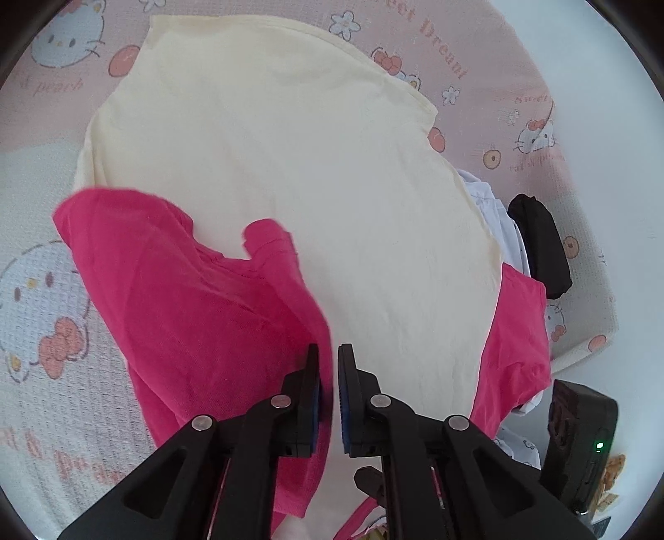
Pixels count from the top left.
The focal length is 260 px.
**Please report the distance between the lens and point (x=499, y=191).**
about 64.8 cm

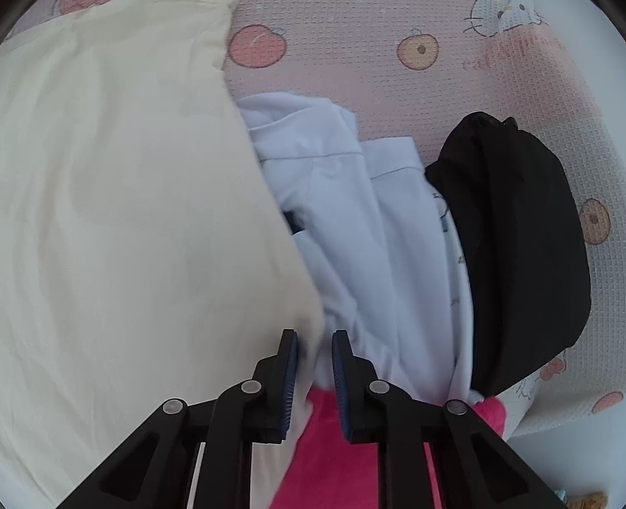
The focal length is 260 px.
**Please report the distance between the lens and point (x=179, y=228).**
about 11.9 cm

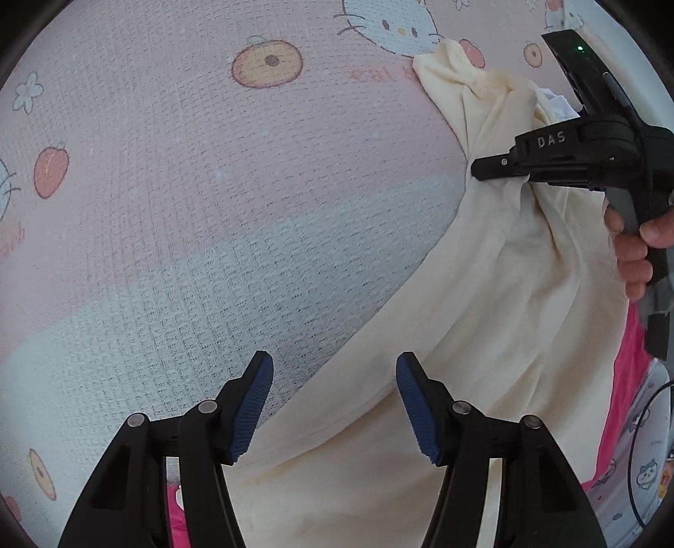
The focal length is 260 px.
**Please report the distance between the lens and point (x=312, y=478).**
about 11.0 cm

